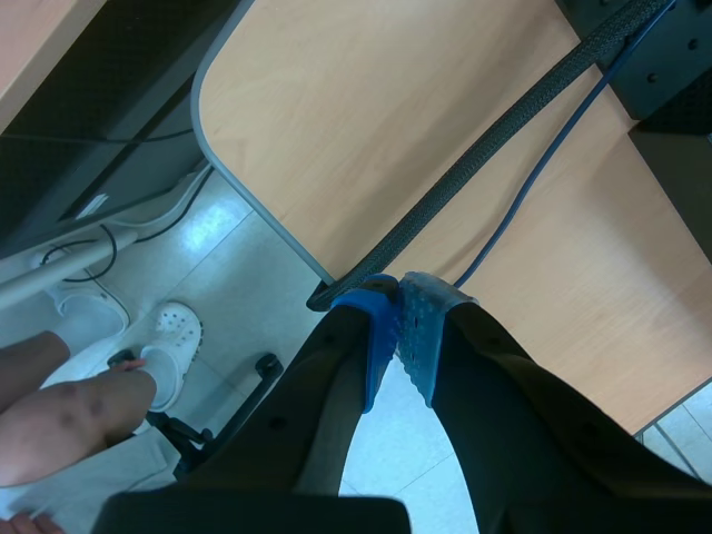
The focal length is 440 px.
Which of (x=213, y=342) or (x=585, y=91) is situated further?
(x=213, y=342)

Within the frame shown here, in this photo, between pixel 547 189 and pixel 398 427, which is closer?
pixel 547 189

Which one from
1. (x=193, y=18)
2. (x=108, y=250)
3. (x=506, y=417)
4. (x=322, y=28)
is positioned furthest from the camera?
(x=108, y=250)

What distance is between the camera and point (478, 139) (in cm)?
28.1

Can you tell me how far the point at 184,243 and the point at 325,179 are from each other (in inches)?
33.62

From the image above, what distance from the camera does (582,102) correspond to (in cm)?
29.6

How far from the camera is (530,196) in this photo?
320 millimetres

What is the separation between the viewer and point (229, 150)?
308mm

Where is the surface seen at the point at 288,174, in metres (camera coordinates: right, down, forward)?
(-0.051, -0.074, 0.314)

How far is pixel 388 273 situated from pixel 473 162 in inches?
4.09

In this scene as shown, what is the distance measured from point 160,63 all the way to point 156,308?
0.804m

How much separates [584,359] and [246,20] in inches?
14.26

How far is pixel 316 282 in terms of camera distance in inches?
43.28

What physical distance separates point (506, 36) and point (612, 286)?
0.669 feet

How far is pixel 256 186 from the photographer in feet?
1.039

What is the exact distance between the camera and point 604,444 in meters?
0.064

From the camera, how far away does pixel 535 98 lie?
26.7cm

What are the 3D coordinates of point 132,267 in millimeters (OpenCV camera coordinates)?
(-565, -22, 1086)

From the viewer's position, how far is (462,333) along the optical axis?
95 millimetres

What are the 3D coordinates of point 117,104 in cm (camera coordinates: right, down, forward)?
(-25.1, -17.9, 44.9)

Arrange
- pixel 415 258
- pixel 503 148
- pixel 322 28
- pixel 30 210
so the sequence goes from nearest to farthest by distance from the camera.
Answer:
pixel 322 28 < pixel 503 148 < pixel 415 258 < pixel 30 210

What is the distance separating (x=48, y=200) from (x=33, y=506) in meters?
0.451

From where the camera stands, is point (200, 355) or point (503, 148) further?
point (200, 355)
